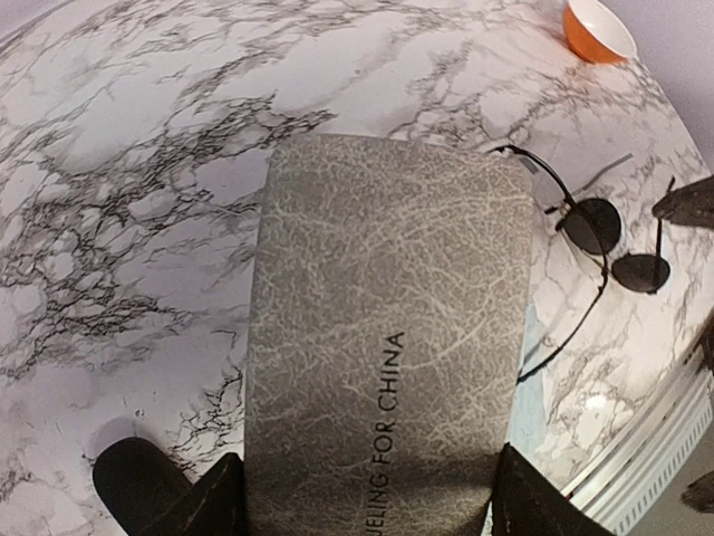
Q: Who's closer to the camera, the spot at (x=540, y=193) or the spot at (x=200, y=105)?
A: The spot at (x=200, y=105).
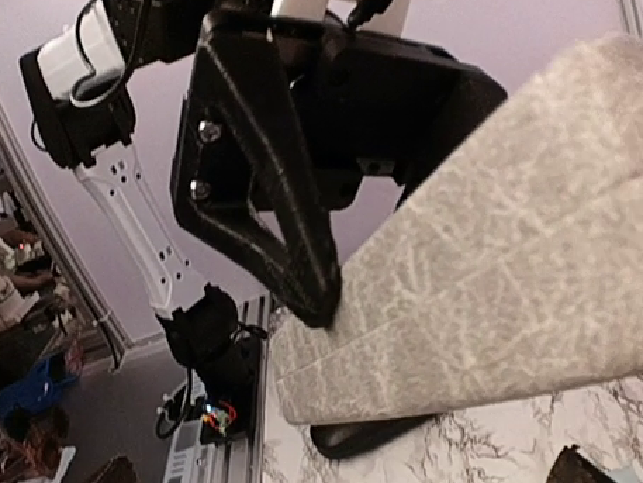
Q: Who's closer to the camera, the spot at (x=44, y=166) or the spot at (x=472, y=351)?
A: The spot at (x=472, y=351).
